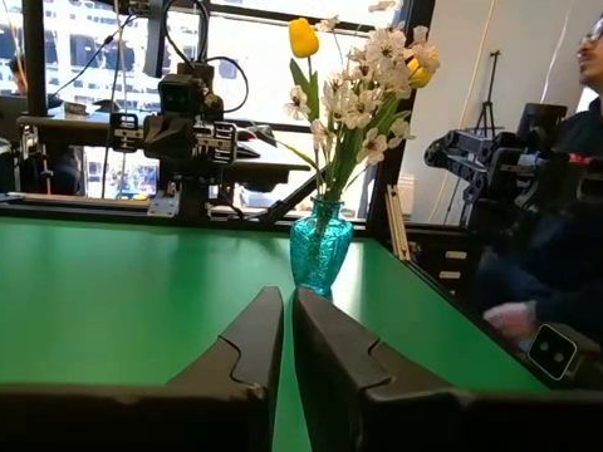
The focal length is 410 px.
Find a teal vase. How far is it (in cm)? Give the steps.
Pixel: (320, 236)
Edge pixels: (291, 234), (345, 253)
Size in the image = √((345 − 291)² + (253 − 234)²) = 57 px
Actual size ≈ 7.6 cm
Distance = focal length × actual size ÷ size in the image = 410 × 7.6 ÷ 57 = 54.7 cm
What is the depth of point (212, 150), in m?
0.597
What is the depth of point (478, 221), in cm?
86.5
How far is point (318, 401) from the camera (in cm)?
7.8
